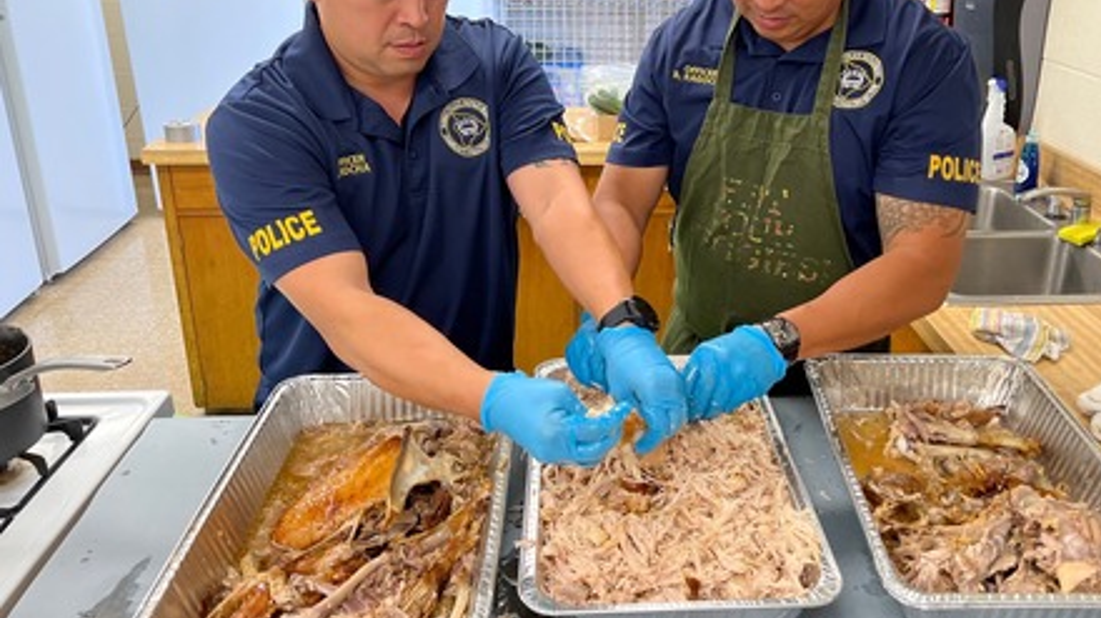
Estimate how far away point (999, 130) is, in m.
3.08
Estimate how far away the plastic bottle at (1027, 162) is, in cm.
300.4
